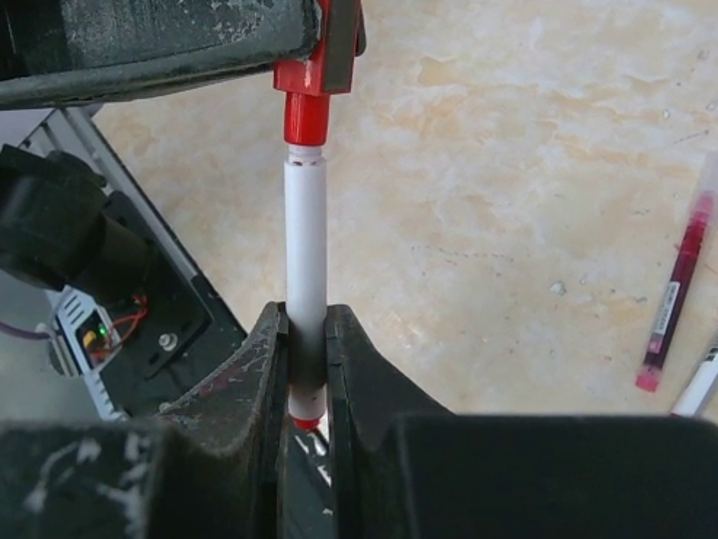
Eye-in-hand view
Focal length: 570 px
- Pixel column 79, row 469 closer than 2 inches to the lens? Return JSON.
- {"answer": true}
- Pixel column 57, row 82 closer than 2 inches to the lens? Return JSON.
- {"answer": false}
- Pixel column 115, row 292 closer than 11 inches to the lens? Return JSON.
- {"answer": false}
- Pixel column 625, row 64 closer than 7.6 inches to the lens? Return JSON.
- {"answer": false}
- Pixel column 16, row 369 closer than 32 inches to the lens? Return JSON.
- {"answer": true}
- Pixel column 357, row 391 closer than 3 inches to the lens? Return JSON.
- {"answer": false}
